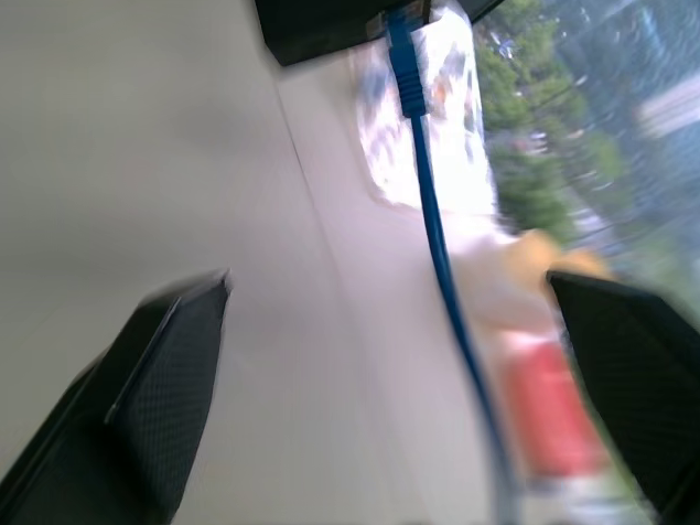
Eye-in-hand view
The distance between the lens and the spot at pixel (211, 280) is 3.5 inches.
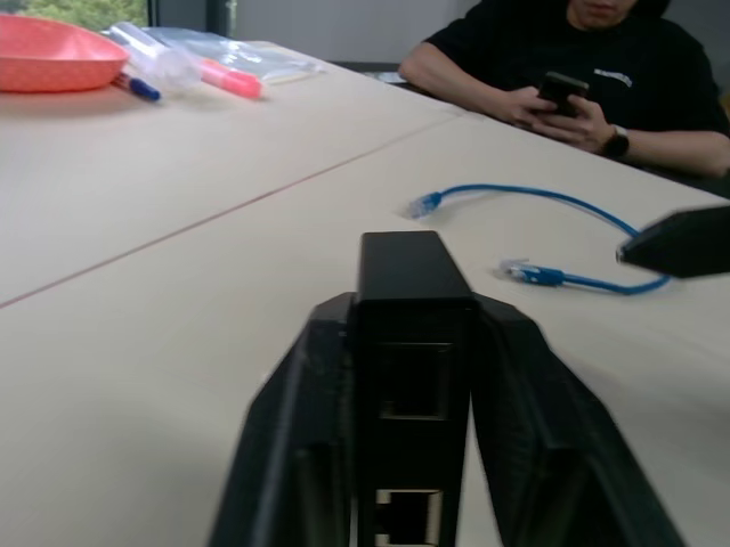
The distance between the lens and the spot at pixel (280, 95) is 21.0 inches.
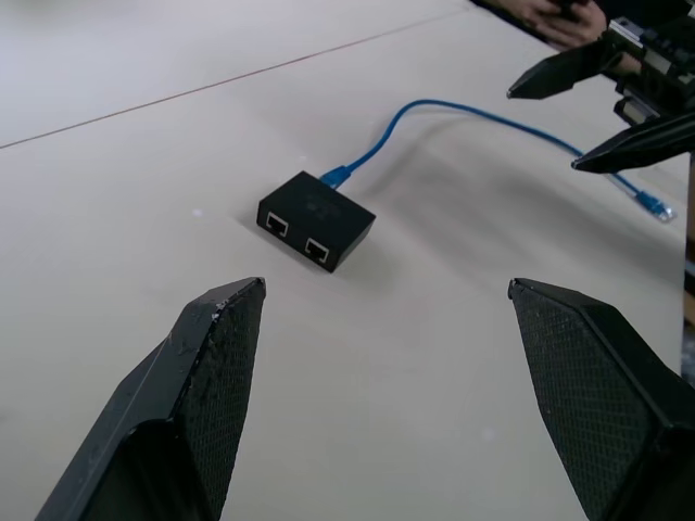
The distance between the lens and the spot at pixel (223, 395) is 2.8 inches.
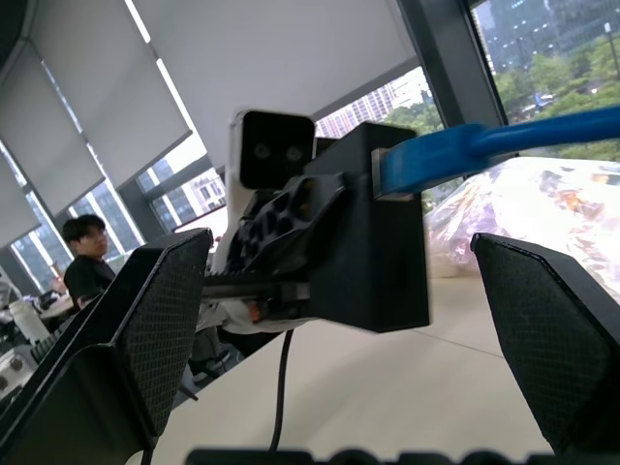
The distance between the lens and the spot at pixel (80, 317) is 2.6 inches.
